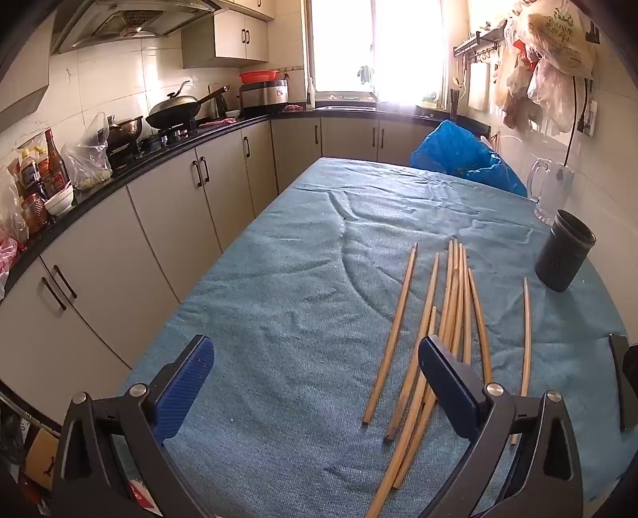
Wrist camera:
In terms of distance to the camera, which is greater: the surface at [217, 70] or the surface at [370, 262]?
The surface at [217, 70]
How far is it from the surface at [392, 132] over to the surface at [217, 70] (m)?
1.486 m
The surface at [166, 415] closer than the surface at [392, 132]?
Yes
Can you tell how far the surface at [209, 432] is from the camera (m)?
0.142 m
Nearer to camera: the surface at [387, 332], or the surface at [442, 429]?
The surface at [442, 429]
